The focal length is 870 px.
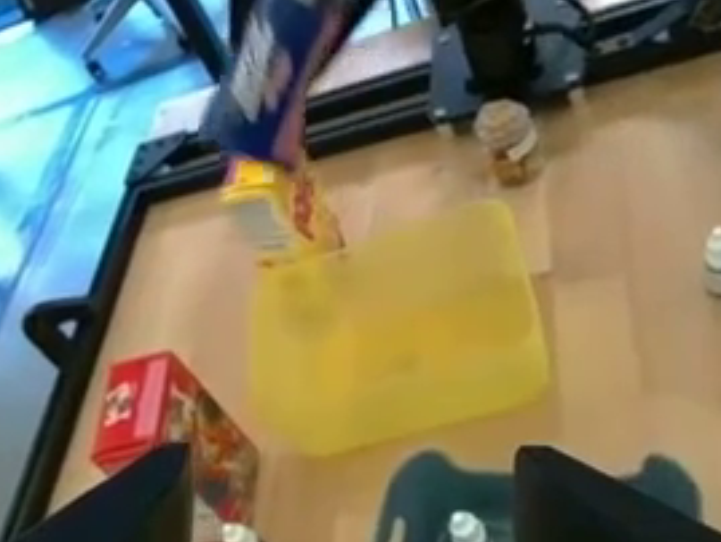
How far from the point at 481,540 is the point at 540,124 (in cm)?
37.6

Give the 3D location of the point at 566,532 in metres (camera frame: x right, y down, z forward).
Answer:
(0.021, 0.027, 0.090)

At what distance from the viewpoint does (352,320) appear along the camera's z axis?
2.107 ft

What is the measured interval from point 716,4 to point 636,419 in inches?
13.50

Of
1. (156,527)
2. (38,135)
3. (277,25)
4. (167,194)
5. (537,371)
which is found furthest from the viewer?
(38,135)

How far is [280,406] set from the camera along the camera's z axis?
0.536m

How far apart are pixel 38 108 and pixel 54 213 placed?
76.9cm

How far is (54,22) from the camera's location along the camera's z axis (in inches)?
151.41

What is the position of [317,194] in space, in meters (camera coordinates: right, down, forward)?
(-0.035, -0.057, 0.663)

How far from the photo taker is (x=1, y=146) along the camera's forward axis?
3.242 meters

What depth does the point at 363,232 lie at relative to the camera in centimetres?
71.1

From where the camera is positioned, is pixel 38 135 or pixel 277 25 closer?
pixel 277 25

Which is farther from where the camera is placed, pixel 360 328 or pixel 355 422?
pixel 360 328

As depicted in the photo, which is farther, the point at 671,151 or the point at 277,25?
the point at 671,151

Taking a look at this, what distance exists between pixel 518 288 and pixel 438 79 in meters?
0.271

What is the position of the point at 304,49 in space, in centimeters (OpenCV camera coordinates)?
(-2.0, -7.3, 29.2)

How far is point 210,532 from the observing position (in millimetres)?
533

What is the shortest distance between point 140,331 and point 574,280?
0.359 meters

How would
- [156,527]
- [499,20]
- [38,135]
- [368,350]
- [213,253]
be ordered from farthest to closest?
[38,135] > [213,253] > [499,20] > [368,350] > [156,527]

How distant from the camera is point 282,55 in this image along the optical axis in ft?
0.954

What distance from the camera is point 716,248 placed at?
0.532 metres

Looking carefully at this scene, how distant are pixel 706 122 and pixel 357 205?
0.877 feet

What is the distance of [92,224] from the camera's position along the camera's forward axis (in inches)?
103.98
